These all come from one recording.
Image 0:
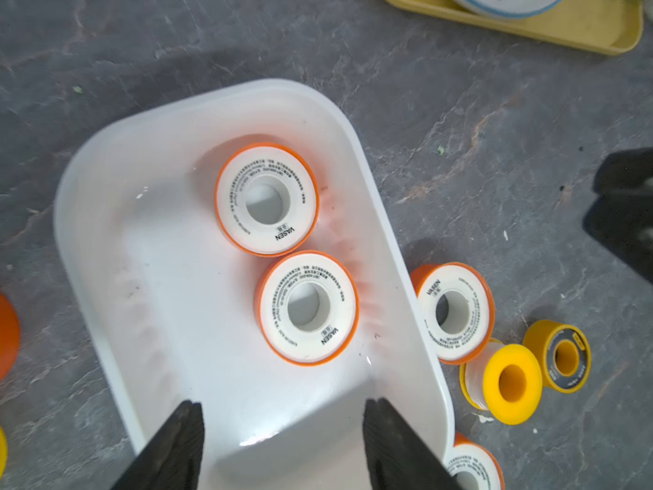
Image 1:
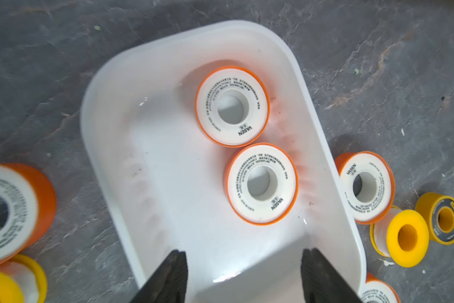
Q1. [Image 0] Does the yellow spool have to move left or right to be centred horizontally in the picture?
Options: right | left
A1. left

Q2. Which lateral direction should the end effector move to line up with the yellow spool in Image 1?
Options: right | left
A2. right

